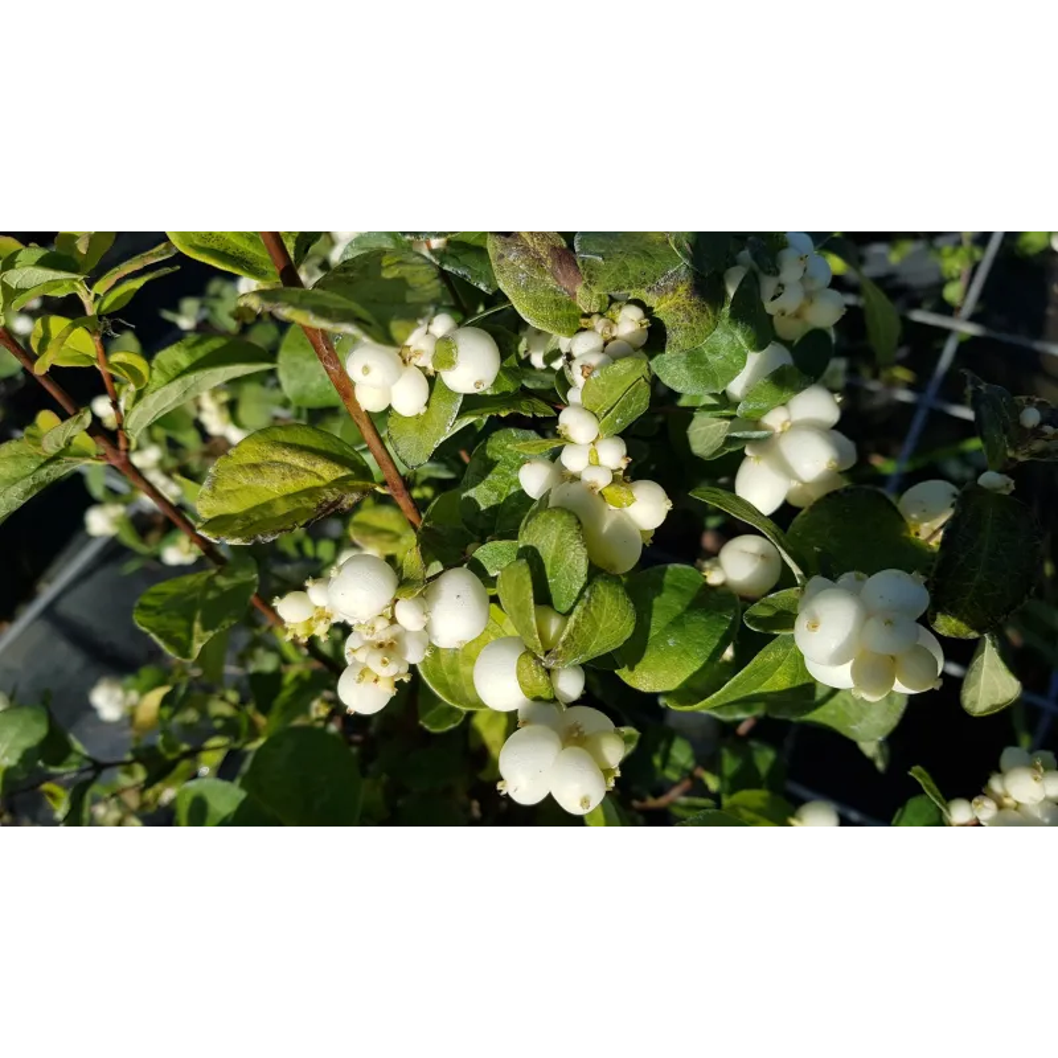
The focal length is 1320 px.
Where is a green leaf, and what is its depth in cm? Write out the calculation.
Pixel: (281, 483)
Edges: (199, 509), (361, 458)
Size in the image = sqrt((361 - 199)^2 + (509 - 458)^2) = 170 px
Real size ≈ 2.8 cm
Distance from the camera = focal length * real size / size in the image = 1320 * 2.8 / 170 = 21.7 cm
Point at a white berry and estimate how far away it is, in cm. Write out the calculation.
Pixel: (829, 627)
Edges: (813, 660), (847, 591)
Size in the image = sqrt((847 - 813)^2 + (660 - 591)^2) = 77 px
Real size ≈ 1.2 cm
Distance from the camera = focal length * real size / size in the image = 1320 * 1.2 / 77 = 20.6 cm
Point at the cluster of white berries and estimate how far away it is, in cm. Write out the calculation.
Pixel: (385, 623)
Edges: (287, 631), (486, 615)
Size in the image = sqrt((486 - 287)^2 + (631 - 615)^2) = 200 px
Real size ≈ 3.1 cm
Distance from the camera = focal length * real size / size in the image = 1320 * 3.1 / 200 = 20.5 cm
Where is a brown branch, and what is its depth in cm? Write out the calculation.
Pixel: (343, 384)
Edges: (266, 230), (417, 527)
Size in the image = sqrt((417 - 266)^2 + (527 - 230)^2) = 333 px
Real size ≈ 5.2 cm
Distance from the camera = focal length * real size / size in the image = 1320 * 5.2 / 333 = 20.6 cm
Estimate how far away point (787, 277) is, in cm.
24.4
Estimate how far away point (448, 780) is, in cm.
28.6
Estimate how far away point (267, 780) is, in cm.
25.2
